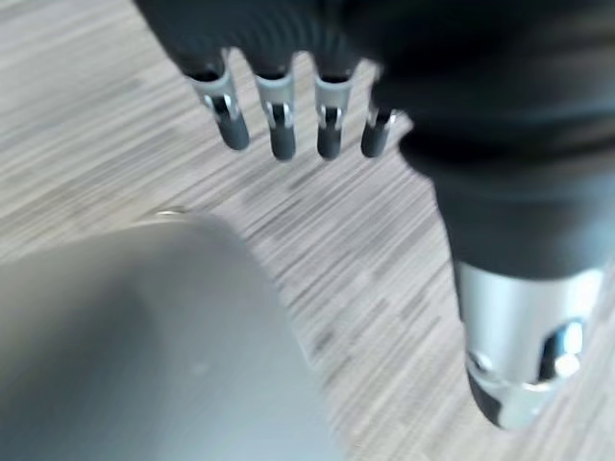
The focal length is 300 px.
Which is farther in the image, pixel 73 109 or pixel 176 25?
pixel 73 109

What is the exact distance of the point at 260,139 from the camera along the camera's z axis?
64.3 cm

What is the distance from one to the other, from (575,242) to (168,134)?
0.630 metres

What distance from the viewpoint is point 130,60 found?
55.7 cm

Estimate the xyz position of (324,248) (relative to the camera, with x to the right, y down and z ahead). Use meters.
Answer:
(0.022, 0.001, 0.666)

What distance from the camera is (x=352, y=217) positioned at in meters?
0.717

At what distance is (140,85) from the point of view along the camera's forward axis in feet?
1.822

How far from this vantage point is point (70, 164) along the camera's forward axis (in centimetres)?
49.4

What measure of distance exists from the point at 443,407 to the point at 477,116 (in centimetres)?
82.7

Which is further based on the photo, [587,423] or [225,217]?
[587,423]

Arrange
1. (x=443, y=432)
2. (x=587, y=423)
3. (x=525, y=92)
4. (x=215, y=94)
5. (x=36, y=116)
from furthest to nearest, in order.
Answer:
(x=587, y=423) > (x=443, y=432) > (x=36, y=116) > (x=215, y=94) > (x=525, y=92)

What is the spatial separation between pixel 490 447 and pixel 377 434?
36.9 centimetres

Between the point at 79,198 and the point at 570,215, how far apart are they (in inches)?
24.38

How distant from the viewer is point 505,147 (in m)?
0.083

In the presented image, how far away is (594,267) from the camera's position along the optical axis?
7.6cm

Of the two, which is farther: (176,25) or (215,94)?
(215,94)

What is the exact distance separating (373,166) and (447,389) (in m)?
0.589

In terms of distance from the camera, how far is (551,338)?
0.306ft

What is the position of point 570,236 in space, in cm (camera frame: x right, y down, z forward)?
(6.0, -0.3, 7.0)

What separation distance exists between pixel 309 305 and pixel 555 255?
571 mm

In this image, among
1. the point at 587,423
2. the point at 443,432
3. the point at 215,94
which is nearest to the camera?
the point at 215,94

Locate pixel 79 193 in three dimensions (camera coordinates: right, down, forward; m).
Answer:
(-0.385, -0.089, 0.495)

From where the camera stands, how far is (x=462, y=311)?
0.110m
